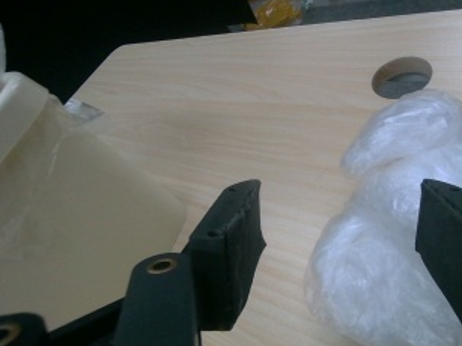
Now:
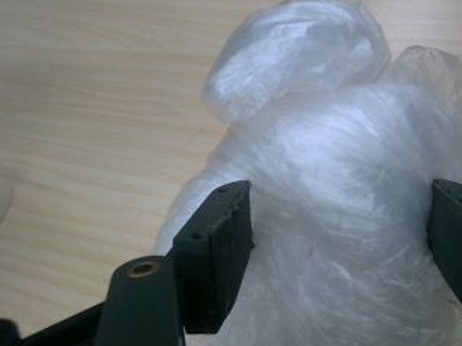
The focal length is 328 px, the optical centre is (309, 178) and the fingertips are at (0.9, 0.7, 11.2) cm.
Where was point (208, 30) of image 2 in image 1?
[328, 85]
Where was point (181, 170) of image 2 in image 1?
[312, 201]
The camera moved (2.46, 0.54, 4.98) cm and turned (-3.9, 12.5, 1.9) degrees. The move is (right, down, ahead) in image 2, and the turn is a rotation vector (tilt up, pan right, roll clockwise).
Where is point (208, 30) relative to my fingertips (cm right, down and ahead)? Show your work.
Same point in image 1: (328, 85)
Lens distortion: small
Without the rotation = (328, 85) rotated by (3.9, -12.5, -1.9) degrees = (252, 60)
Disparity in x = 252 - 208 = 44 px
Pixels from centre = 252 - 309 = -57 px
Depth = (focal length * move right - pixels from centre * move ahead) / disparity = (328 * 2.46 - (-57) * 4.98) / 44 = (806.88 - (-283.86)) / 44 = 1090.74 / 44 = 24.8 cm
Right of the camera = (x - centre x) * depth / focal length = (208 - 309) * 24.8 / 328 = -7.6 cm
Down from the camera = (y - centre y) * depth / focal length = (30 - 178) * 24.8 / 328 = -11.2 cm
From the fingertips = (right, down, depth) - fingertips = (-7.6, -11.2, 24.8) - (0.9, 0.7, 11.2) = (-8.5, -11.9, 13.6) cm
Between the fingers? no
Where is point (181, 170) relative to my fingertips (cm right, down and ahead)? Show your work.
Same point in image 1: (312, 201)
Lens distortion: small
Without the rotation = (312, 201) rotated by (3.9, -12.5, -1.9) degrees = (240, 180)
Disparity in x = 240 - 181 = 59 px
Pixels from centre = 240 - 309 = -69 px
Depth = (focal length * move right - pixels from centre * move ahead) / disparity = (328 * 2.46 - (-69) * 4.98) / 59 = (806.88 - (-343.62)) / 59 = 1150.5 / 59 = 19.5 cm
Right of the camera = (x - centre x) * depth / focal length = (181 - 309) * 19.5 / 328 = -7.6 cm
Down from the camera = (y - centre y) * depth / focal length = (170 - 178) * 19.5 / 328 = -0.5 cm
From the fingertips = (right, down, depth) - fingertips = (-7.6, -0.5, 19.5) - (0.9, 0.7, 11.2) = (-8.5, -1.2, 8.3) cm
Between the fingers? no
